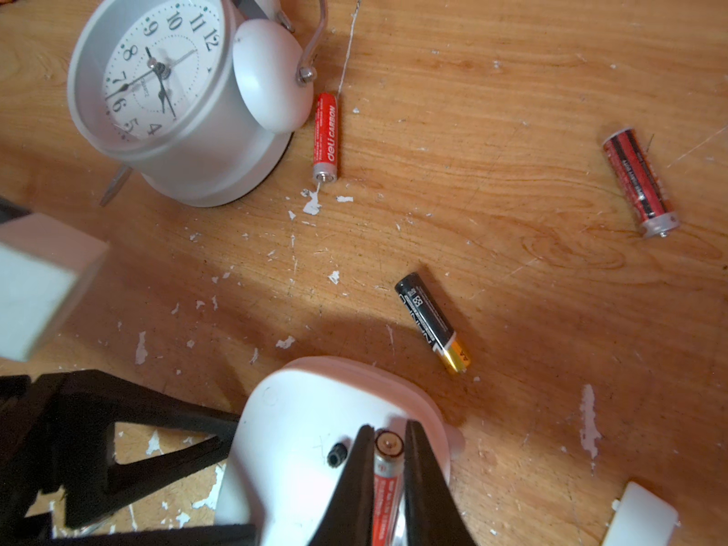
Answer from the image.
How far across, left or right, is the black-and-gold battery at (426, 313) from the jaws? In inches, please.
right 0.6
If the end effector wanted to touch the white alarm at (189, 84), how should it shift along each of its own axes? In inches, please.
left 4.2, up 3.8, forward 4.7
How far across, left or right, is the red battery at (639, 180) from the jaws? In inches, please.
right 4.3
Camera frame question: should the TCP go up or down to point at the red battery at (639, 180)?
up
